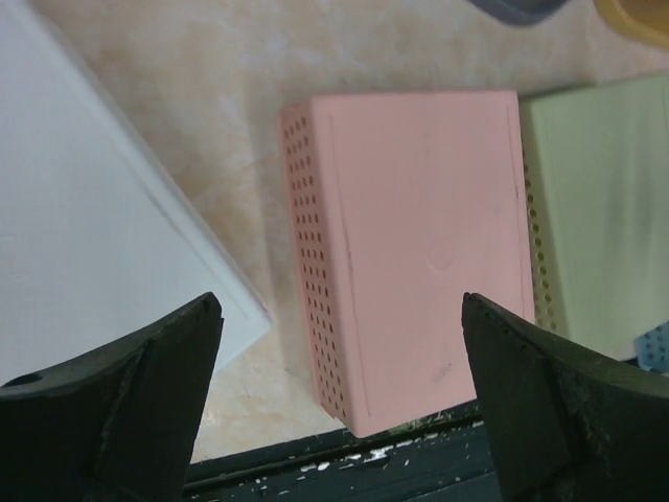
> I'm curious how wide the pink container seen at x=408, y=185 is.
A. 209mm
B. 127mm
A.
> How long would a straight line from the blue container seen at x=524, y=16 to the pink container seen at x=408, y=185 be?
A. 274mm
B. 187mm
A.
